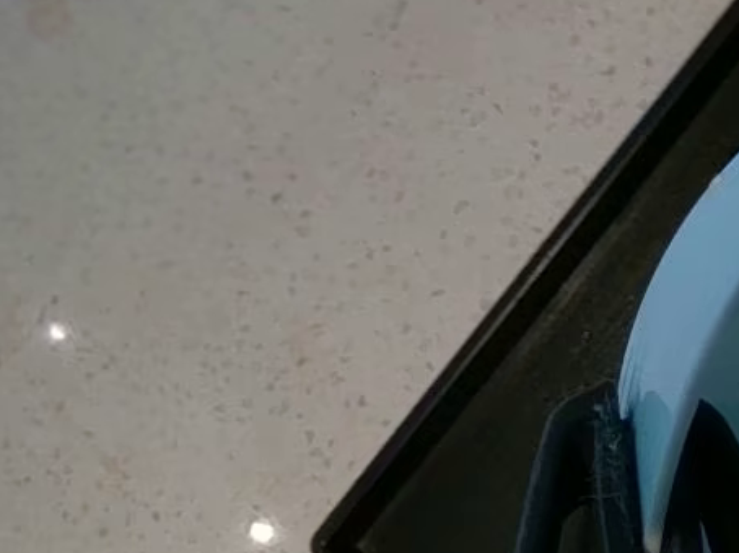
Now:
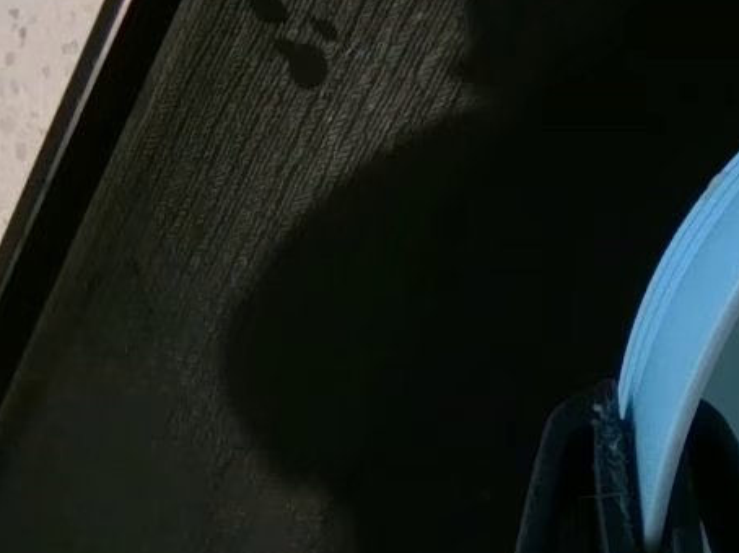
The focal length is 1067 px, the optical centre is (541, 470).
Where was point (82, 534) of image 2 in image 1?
[486, 542]
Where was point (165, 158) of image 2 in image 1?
[629, 258]
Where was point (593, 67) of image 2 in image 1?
out of view
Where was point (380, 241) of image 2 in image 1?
out of view
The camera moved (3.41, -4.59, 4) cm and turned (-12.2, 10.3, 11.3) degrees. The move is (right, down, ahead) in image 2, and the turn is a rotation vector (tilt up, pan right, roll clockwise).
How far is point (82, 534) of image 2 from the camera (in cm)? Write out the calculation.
Same point in image 1: (486, 542)
Lens distortion: small
With the camera's turn undone = (486, 542) rotated by (12.2, -10.3, -11.3) degrees = (282, 343)
Parallax in x = 282 - 82 = 200 px
Pixels from centre = 282 - 541 = -259 px
Depth = (focal length × move right - pixels from centre × move ahead) / parallax = (1067 × 3.41 - (-259) × 4) / 200 = (3638.47 - (-1036)) / 200 = 4674.47 / 200 = 23.4 cm
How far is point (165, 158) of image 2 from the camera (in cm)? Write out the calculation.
Same point in image 1: (629, 258)
Lens distortion: small
With the camera's turn undone = (629, 258) rotated by (12.2, -10.3, -11.3) degrees = (366, 12)
Parallax in x = 366 - 165 = 201 px
Pixels from centre = 366 - 541 = -175 px
Depth = (focal length × move right - pixels from centre × move ahead) / parallax = (1067 × 3.41 - (-175) × 4) / 201 = (3638.47 - (-700)) / 201 = 4338.47 / 201 = 21.6 cm
